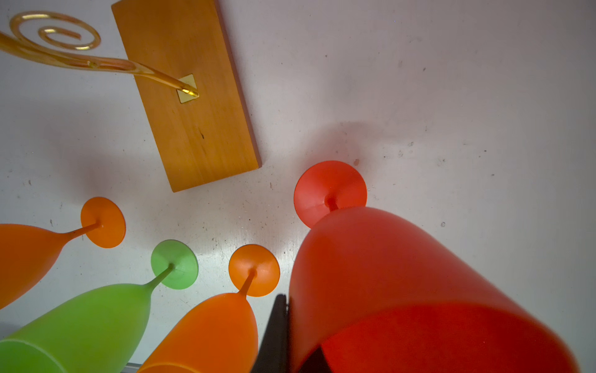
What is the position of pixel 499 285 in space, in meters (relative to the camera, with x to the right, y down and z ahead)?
(0.265, 0.115, 0.257)

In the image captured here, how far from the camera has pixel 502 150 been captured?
23.1cm

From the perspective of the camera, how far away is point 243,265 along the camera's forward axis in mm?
296

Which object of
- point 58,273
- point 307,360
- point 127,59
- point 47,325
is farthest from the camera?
point 58,273

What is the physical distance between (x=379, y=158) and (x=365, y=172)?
0.072 feet

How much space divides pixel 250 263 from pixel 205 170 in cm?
13.5

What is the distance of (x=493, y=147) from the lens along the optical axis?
232 millimetres

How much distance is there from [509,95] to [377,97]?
0.444 ft

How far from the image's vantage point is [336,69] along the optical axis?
23.8 cm

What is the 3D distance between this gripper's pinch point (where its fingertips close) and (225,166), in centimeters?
19.1

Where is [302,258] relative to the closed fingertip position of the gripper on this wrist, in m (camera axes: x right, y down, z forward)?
(0.008, -0.020, 0.000)

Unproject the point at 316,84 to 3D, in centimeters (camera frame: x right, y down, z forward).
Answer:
(3.6, -11.1, 24.4)

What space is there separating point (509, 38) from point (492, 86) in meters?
0.044

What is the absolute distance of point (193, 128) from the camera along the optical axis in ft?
0.826

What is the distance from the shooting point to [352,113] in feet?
0.803

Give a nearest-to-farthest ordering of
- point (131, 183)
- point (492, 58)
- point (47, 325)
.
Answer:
point (47, 325), point (492, 58), point (131, 183)

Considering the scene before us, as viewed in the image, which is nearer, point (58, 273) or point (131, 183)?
point (131, 183)

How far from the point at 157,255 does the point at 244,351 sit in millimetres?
226

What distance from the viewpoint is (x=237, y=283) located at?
11.88 inches

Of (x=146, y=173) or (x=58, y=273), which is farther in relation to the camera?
(x=58, y=273)

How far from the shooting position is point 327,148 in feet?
0.836

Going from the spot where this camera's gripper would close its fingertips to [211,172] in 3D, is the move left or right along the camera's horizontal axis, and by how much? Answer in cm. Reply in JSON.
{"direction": "left", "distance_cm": 9.2}

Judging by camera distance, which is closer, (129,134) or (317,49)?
(317,49)

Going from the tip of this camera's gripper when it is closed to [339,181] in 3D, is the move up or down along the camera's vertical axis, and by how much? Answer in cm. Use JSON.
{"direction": "up", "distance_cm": 5.5}

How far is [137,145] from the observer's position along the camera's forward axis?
287 millimetres

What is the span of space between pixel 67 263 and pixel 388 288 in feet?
1.611

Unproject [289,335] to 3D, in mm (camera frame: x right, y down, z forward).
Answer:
(1, 47, 69)
